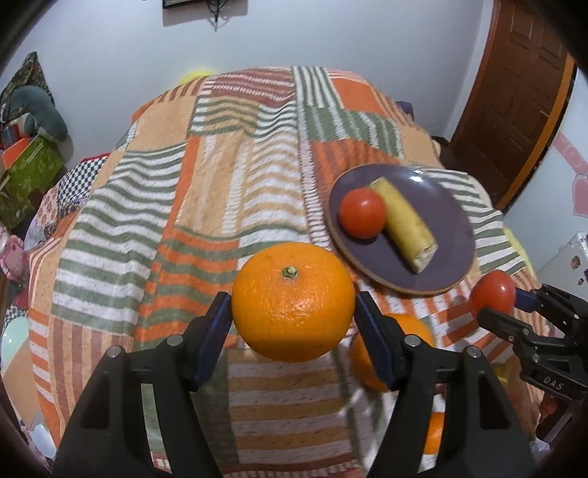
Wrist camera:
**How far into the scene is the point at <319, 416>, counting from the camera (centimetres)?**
12.6 cm.

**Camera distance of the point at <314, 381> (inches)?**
5.7 in.

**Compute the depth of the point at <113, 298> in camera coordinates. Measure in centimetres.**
15.8 cm.

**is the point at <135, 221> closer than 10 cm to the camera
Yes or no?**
No.

